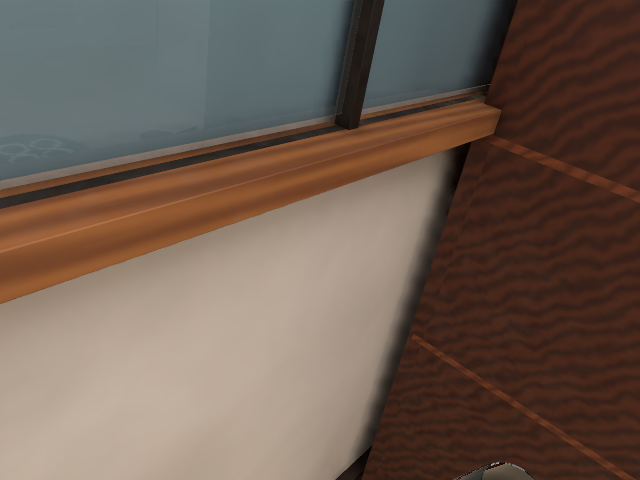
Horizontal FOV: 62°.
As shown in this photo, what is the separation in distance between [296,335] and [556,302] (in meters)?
0.535

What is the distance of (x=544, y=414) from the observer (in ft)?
3.872

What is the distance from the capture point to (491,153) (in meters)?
1.086

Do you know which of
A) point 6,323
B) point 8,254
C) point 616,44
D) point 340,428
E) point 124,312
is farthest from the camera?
point 340,428

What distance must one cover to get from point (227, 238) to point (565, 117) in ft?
2.156

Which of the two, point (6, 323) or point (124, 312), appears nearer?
point (6, 323)

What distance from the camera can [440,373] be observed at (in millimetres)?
1345

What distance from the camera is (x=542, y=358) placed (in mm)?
1144

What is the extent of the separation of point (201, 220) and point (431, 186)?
757mm

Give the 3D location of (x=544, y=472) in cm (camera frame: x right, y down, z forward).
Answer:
(51.8, 53.6, 122.4)

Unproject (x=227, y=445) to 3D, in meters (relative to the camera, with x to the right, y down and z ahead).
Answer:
(-0.183, 0.406, 1.049)

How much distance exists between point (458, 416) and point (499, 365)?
21.2 cm

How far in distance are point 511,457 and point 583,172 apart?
71.1 cm

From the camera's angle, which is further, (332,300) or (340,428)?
(340,428)

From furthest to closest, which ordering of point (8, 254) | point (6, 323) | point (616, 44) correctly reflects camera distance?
point (616, 44) > point (6, 323) > point (8, 254)

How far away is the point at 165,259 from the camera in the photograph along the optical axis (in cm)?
69.0

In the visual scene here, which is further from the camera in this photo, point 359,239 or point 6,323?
point 359,239

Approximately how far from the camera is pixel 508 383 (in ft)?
4.000

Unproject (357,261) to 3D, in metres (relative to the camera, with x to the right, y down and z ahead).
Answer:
(0.078, 0.045, 1.105)

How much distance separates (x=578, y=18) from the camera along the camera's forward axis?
912mm

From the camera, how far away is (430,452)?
1450 mm

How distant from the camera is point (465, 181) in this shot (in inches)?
45.01

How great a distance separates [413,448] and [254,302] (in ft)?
2.801
